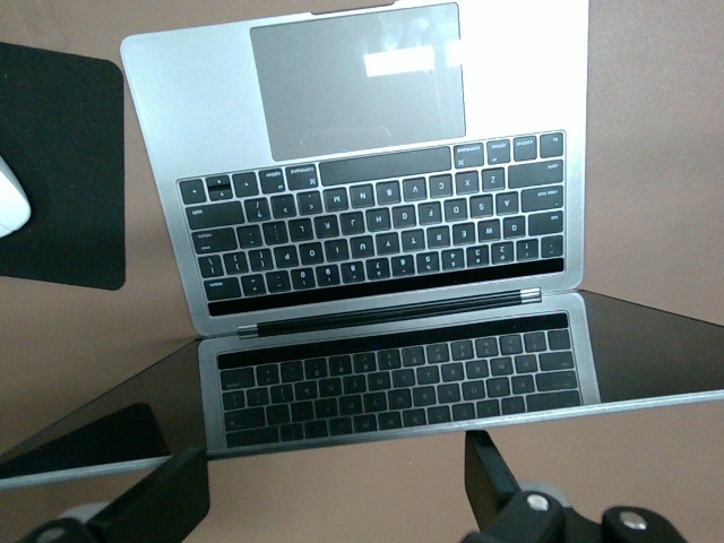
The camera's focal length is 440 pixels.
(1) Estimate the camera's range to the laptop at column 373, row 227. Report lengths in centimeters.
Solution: The depth is 32.0 centimeters.
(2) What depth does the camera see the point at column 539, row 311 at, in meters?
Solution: Estimated at 0.310 meters.
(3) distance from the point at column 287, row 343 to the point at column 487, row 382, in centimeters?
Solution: Estimated: 15.1 centimeters.
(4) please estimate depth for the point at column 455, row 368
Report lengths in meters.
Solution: It's roughly 0.245 meters from the lens.
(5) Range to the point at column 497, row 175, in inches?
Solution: It's about 12.3 inches away.
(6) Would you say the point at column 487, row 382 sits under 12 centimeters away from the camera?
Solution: nope
